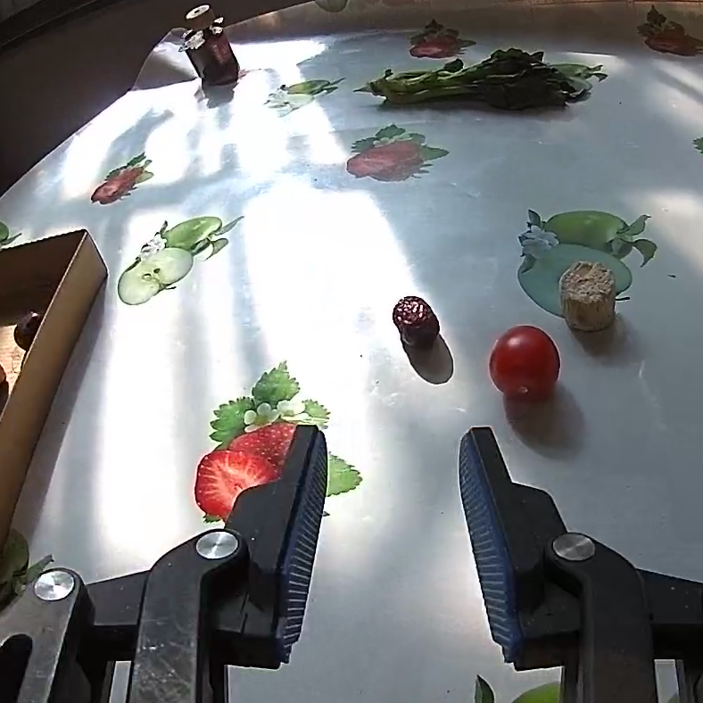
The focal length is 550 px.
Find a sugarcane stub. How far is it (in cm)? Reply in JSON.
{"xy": [587, 292], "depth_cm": 23.9}
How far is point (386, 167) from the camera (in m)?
0.386
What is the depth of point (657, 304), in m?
0.249
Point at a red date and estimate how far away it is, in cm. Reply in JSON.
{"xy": [415, 319], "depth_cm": 25.1}
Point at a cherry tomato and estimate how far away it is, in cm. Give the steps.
Pixel: (523, 363)
Endpoints: (525, 325), (525, 402)
Size in the image = 402 - 325 = 77 px
True size ~ 3.2 cm
Distance from the camera = focal length * true size / size in the image = 550 * 3.2 / 77 = 22.9 cm
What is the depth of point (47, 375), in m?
0.272
